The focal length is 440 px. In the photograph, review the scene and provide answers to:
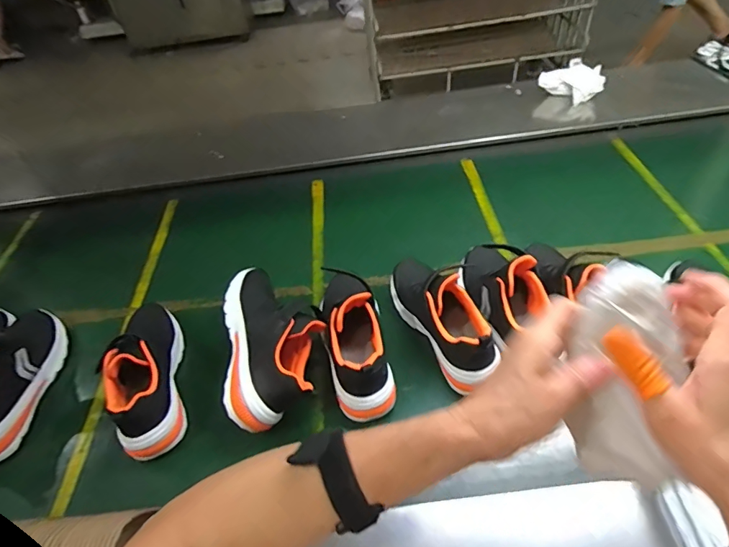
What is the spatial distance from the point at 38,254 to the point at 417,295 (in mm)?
840

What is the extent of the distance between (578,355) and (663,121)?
0.967 m

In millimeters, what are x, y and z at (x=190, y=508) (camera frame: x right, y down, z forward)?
(-111, 150, 287)

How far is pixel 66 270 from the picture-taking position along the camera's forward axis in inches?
38.41

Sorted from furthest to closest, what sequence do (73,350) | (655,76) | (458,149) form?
(655,76) → (458,149) → (73,350)

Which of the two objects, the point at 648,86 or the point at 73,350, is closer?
the point at 73,350

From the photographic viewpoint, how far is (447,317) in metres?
0.681

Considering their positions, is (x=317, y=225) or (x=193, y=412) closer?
(x=193, y=412)

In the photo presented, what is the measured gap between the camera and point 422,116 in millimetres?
1185

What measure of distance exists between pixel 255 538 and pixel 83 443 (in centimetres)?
49.4

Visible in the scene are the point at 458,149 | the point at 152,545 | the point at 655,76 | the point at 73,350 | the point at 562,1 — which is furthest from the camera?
the point at 562,1

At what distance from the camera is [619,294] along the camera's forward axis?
312 mm

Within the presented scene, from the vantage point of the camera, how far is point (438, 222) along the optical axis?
0.996m

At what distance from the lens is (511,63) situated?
6.918ft

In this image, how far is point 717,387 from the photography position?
0.253m

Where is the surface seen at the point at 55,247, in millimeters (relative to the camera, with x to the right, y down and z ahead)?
(-679, -58, 995)

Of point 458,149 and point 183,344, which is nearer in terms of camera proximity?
point 183,344

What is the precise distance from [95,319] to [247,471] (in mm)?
656

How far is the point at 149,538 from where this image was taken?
0.279 metres

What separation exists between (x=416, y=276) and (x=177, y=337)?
0.406 meters

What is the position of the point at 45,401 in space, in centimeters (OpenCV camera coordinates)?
(-50.3, 20.2, 71.5)

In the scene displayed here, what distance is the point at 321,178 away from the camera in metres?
1.018

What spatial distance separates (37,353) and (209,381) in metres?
0.261
